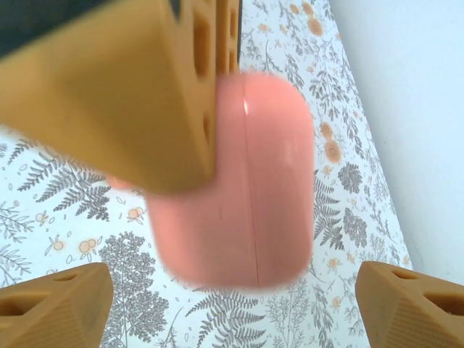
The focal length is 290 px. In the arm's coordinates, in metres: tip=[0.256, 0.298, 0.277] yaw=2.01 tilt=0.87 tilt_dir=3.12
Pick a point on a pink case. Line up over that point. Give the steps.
Pink case: pixel (239, 232)
Going straight down, the gripper lands at: (234, 277)
Offset right in the image ≈ -0.012 m
Offset up in the image ≈ 0.011 m
Image right, in the arm's axes = (cos(yaw), sin(yaw)) = (cos(2.01), sin(2.01)) = (-0.425, 0.905)
Image up, in the arm's axes = (-sin(yaw), cos(yaw)) = (-0.905, -0.425)
Move = offset right × image right + offset up × image up = -0.012 × (-0.425, 0.905) + 0.011 × (-0.905, -0.425) = (-0.005, -0.016) m
New position = tip + move = (0.256, 0.298) + (-0.005, -0.016) = (0.251, 0.282) m
Distance to move = √((-0.005)² + (-0.016)²) = 0.017 m
Lined up before moving (within 0.02 m)? 0.017 < 0.02, so yes
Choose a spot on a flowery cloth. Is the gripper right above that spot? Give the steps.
Flowery cloth: pixel (63, 219)
Going straight down, the gripper lands at: (234, 277)
Offset right in the image ≈ -0.065 m
Offset up in the image ≈ 0.046 m
Image right, in the arm's axes = (cos(yaw), sin(yaw)) = (cos(2.01), sin(2.01)) = (-0.425, 0.905)
Image up, in the arm's axes = (-sin(yaw), cos(yaw)) = (-0.905, -0.425)
Move = offset right × image right + offset up × image up = -0.065 × (-0.425, 0.905) + 0.046 × (-0.905, -0.425) = (-0.014, -0.078) m
New position = tip + move = (0.256, 0.298) + (-0.014, -0.078) = (0.242, 0.220) m
Distance to move = √((-0.014)² + (-0.078)²) = 0.079 m
Lined up (within 0.02 m)? 0.079 ≥ 0.02, so no
